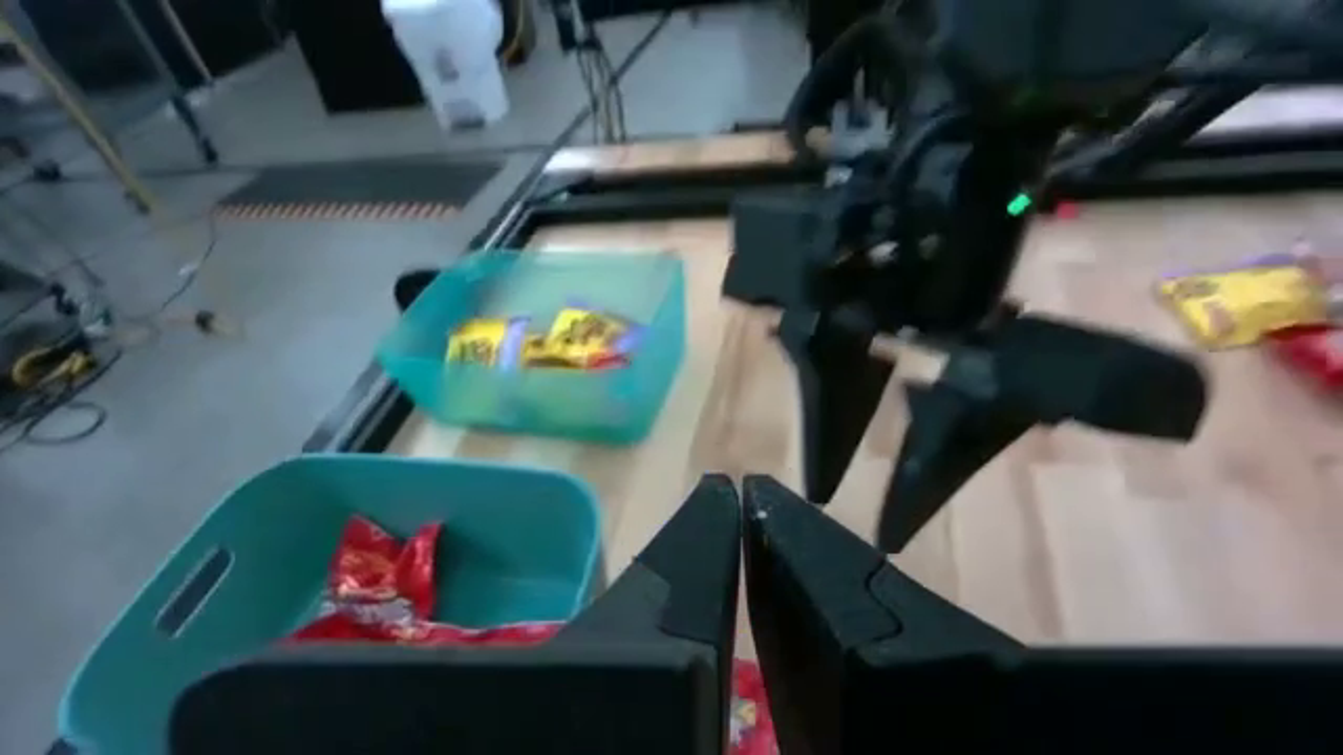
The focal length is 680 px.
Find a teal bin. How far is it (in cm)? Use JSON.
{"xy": [584, 405], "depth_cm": 41.3}
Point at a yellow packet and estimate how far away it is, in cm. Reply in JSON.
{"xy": [1232, 305], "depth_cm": 41.2}
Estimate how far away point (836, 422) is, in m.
0.29
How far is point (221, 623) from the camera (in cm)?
32.8
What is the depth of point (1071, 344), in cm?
18.6
